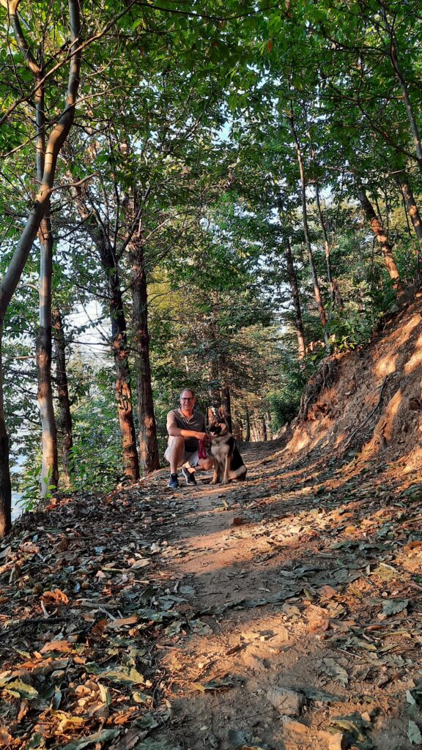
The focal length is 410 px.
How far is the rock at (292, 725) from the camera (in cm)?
174.3
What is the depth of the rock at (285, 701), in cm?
188.0
